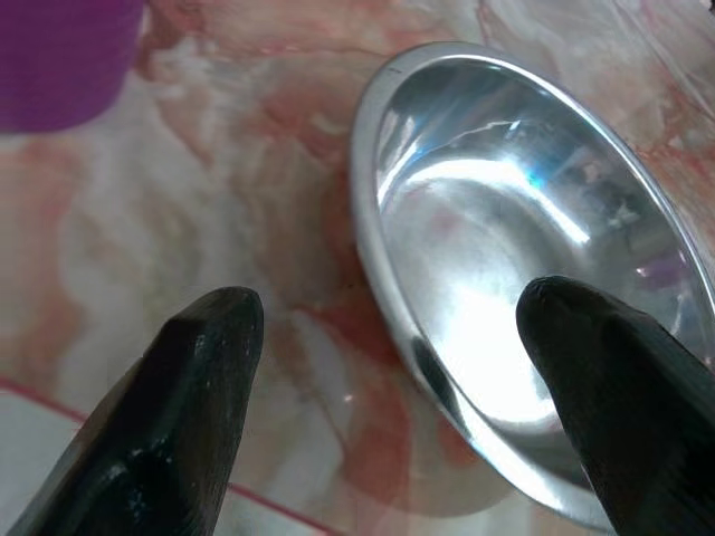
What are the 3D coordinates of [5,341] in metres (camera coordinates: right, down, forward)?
(-0.083, 0.017, 0.105)

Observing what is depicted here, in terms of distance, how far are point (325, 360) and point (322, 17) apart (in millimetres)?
162

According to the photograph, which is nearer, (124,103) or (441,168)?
(124,103)

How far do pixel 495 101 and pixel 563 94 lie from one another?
0.032 m

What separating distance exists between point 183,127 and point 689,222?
340 millimetres

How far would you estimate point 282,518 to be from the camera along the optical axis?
117mm

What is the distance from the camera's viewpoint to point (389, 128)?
5.93 inches

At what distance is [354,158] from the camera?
0.129 m

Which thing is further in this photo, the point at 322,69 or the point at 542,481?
the point at 322,69

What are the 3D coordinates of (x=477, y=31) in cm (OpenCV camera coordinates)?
(7.3, -14.9, 28.0)

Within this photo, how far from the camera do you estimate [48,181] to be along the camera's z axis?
0.123 meters

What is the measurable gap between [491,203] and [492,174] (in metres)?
0.012

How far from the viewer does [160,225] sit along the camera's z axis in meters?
0.133

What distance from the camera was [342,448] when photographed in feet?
0.431

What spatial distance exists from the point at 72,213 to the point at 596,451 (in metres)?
0.136

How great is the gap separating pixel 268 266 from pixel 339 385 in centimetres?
4.3

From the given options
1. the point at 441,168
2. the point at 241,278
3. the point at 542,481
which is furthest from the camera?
the point at 441,168

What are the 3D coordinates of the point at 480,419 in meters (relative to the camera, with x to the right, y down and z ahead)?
(0.029, 0.036, 0.108)

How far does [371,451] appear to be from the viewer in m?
0.136

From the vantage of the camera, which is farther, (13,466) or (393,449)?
(393,449)

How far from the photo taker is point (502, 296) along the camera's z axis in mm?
184

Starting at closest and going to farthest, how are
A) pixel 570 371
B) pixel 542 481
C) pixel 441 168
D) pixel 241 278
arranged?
pixel 570 371, pixel 542 481, pixel 241 278, pixel 441 168

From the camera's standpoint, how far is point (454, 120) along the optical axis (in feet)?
0.579
